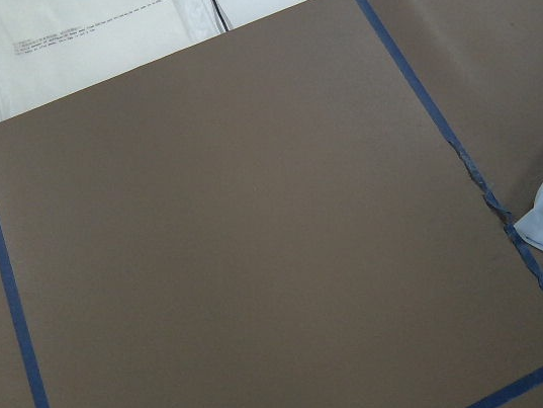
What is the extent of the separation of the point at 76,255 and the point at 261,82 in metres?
0.229

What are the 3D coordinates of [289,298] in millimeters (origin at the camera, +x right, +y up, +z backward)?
(15, -77, -387)

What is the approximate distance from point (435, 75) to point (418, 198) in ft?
0.419

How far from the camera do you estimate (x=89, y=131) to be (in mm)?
445

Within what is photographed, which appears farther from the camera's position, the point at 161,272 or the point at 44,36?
the point at 44,36

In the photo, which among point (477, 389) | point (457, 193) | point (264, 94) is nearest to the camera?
point (477, 389)

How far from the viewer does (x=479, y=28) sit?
1.507 ft

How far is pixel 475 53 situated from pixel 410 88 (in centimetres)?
7.7

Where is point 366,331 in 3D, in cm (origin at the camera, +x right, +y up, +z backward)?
(7.6, -10.2, -37.5)

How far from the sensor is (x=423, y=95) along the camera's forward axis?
439 mm

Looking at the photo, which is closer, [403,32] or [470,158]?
[470,158]

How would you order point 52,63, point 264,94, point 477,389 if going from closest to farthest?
point 477,389, point 264,94, point 52,63

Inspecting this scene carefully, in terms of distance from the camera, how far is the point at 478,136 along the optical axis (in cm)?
42.3

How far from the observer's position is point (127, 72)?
0.463 meters

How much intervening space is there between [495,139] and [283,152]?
0.193 m

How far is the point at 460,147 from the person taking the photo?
420 millimetres

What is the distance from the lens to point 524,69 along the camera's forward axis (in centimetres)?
44.3

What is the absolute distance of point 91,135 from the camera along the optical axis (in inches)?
17.46

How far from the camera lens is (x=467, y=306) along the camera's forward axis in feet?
1.236

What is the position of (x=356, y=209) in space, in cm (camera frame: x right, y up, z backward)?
(7.4, -0.4, -40.8)

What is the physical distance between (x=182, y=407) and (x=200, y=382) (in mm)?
22

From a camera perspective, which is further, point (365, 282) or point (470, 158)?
point (470, 158)

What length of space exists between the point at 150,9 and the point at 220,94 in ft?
0.811
